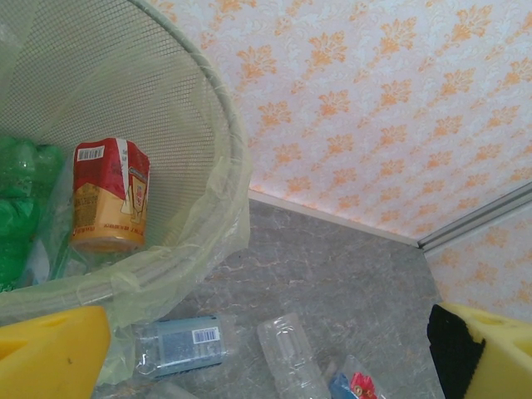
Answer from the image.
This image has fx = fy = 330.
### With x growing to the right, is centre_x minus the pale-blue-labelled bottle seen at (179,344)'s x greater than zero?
yes

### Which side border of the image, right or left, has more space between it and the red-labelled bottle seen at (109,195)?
right

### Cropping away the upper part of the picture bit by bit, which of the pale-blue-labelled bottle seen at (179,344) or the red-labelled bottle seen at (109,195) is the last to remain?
the pale-blue-labelled bottle

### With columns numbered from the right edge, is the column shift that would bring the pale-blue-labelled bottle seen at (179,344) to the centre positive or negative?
negative

